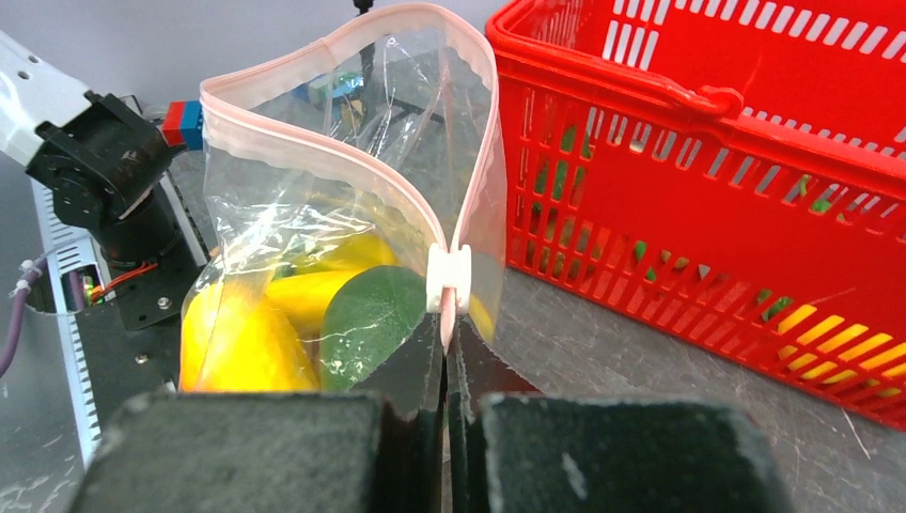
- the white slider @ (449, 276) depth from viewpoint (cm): 13
